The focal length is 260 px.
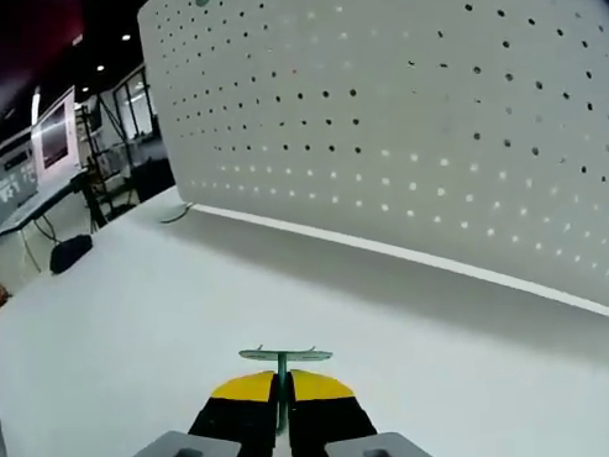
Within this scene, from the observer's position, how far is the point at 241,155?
0.295 metres

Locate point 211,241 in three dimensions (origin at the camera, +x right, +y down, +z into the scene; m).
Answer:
(-0.115, 0.015, 0.311)

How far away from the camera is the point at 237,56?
0.225 m

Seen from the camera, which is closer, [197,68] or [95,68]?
[197,68]

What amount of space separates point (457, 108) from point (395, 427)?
0.712 feet

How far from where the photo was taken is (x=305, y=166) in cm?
25.9

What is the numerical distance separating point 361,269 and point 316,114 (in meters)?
0.149

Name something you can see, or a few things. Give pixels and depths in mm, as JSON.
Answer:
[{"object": "green hook", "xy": [283, 356], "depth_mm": 114}]

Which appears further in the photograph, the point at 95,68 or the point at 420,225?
the point at 95,68

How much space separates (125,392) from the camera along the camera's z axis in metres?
0.133

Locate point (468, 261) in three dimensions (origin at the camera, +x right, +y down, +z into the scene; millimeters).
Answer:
(155, 27, 209)

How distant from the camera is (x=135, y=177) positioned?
2187mm

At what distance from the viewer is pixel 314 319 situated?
0.193 meters

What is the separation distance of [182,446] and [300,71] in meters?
0.257

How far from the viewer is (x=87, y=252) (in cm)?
33.5

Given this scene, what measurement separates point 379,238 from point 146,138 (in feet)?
9.572

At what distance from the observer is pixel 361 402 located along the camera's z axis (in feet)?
0.427

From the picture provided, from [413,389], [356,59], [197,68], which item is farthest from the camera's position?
[197,68]
